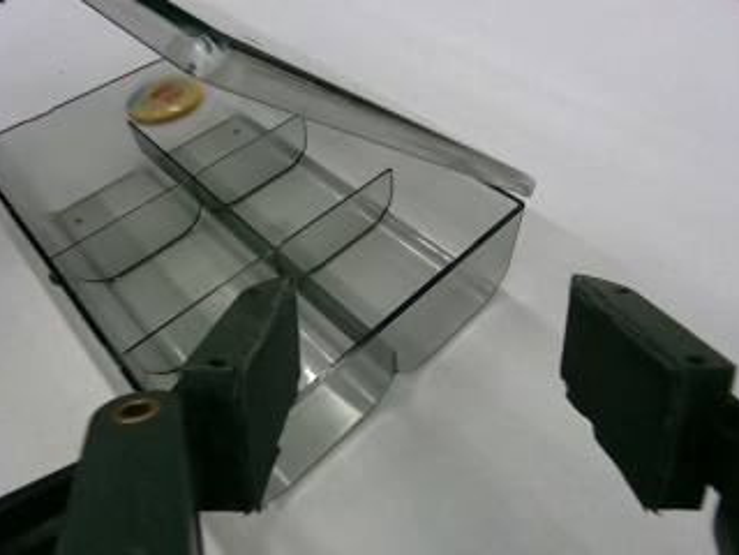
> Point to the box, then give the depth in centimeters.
(x=165, y=95), 29.2 centimetres
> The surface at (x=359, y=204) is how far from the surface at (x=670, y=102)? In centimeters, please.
Looks like 18.0 centimetres.
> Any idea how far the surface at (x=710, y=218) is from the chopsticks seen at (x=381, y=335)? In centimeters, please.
I'd need a view that shows the chopsticks, and this one doesn't.
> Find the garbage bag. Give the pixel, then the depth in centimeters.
I don't see the garbage bag anywhere in the frame.
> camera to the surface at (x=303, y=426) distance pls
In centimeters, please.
I'd say 16.5 centimetres.
